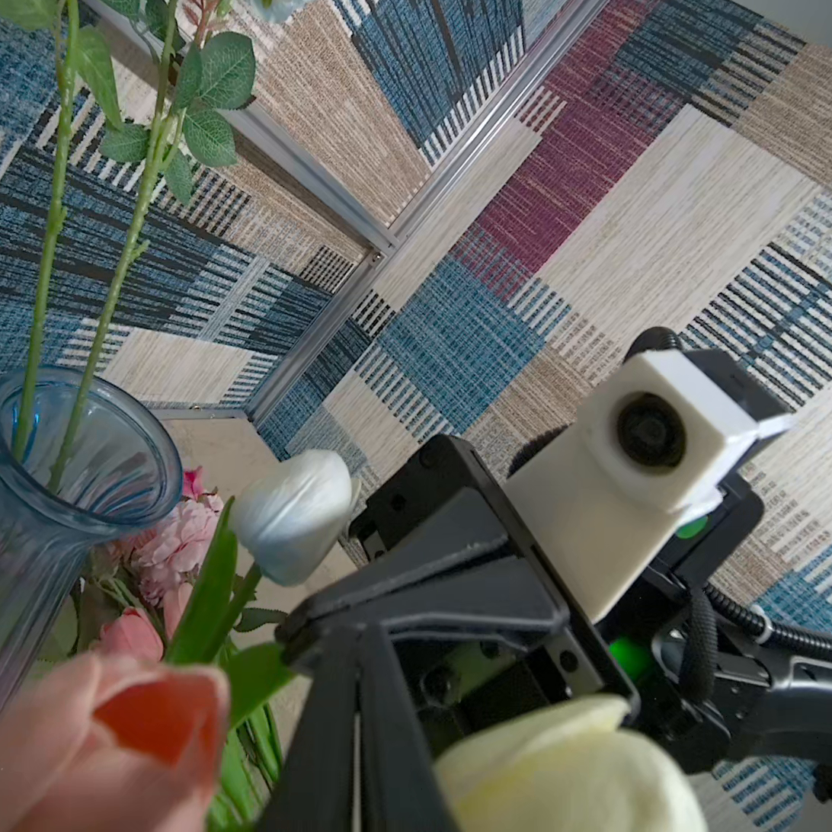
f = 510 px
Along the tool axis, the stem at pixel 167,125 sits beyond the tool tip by 0.252 m.
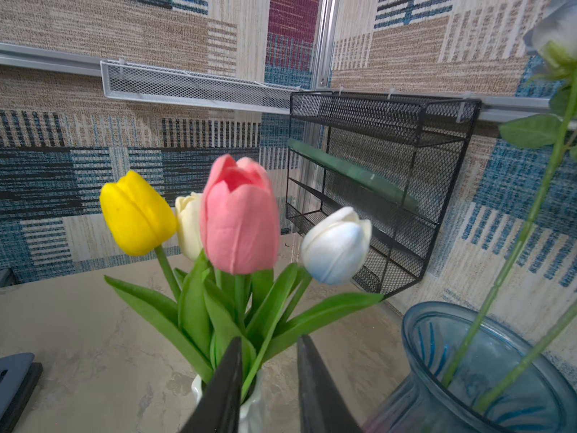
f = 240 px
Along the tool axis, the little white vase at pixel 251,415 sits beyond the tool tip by 0.034 m.
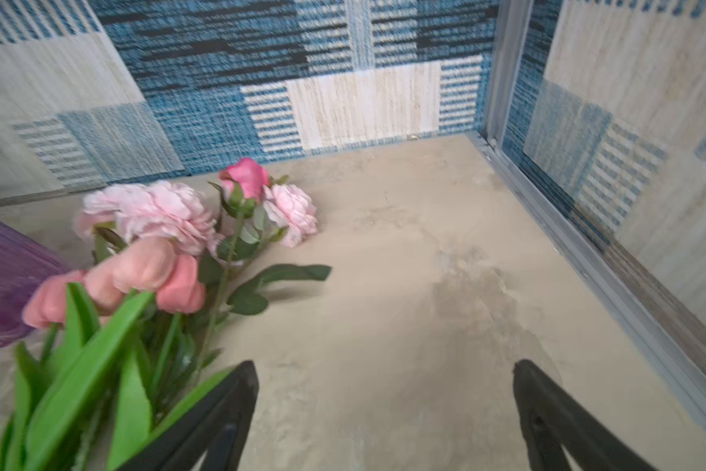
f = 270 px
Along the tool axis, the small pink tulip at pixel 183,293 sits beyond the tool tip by 0.113 m.
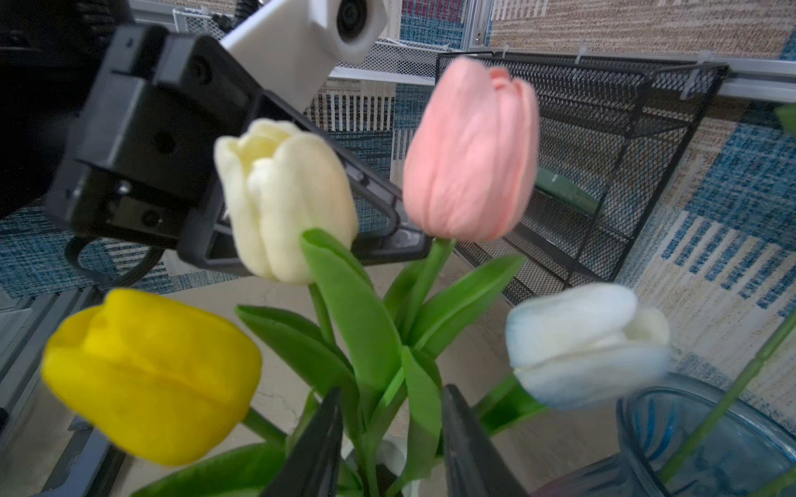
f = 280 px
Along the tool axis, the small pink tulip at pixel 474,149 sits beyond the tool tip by 0.016 m.
